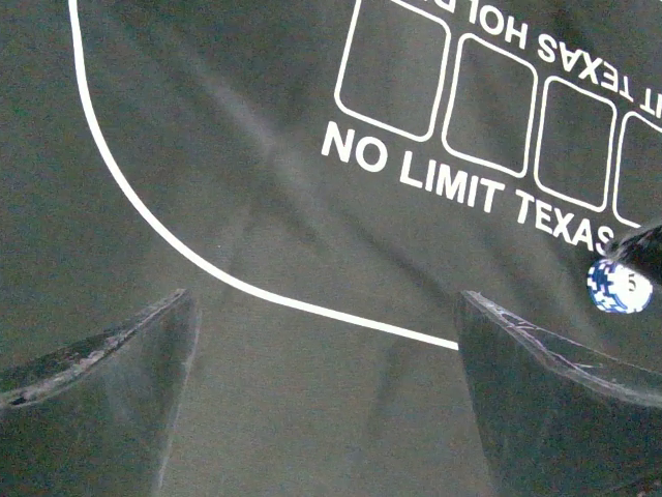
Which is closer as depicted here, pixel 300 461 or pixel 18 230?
pixel 18 230

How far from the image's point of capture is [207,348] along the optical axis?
0.234m

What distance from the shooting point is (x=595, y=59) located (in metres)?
0.358

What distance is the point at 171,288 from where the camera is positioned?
0.233 metres

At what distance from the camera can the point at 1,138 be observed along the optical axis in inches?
8.50

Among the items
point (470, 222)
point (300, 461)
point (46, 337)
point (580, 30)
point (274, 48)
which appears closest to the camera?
point (46, 337)

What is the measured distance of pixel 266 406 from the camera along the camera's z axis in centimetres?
24.0

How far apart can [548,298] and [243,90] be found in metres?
0.246

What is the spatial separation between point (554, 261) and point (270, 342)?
0.211 metres

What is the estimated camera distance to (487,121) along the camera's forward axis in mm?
314

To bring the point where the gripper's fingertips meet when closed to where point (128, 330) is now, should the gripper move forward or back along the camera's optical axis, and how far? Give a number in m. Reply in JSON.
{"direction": "back", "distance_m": 0.042}

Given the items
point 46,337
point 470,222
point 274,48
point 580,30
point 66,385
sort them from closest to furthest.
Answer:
point 66,385 → point 46,337 → point 274,48 → point 470,222 → point 580,30

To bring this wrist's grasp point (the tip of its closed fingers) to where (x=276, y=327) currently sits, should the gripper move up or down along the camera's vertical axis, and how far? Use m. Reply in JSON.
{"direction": "down", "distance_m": 0.026}

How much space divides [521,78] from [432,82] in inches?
3.09

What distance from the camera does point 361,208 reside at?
274mm

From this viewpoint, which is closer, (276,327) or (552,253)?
(276,327)

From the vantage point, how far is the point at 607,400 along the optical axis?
6.7 centimetres

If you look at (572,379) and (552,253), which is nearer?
(572,379)

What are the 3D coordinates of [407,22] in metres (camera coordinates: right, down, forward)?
(0.052, -0.154, 0.302)

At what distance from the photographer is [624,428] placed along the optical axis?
64 mm

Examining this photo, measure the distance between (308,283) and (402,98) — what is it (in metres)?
0.138

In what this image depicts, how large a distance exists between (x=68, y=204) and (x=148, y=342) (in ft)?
0.489

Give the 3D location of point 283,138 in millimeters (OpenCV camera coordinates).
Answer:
(-28, -65, 263)

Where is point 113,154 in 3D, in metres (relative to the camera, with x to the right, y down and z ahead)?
(-0.114, -0.049, 0.232)

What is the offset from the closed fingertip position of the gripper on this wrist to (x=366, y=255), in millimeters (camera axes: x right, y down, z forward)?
(25, -14, 121)

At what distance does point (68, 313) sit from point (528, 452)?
21.0 cm

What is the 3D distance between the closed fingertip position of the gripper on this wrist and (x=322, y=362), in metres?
0.114
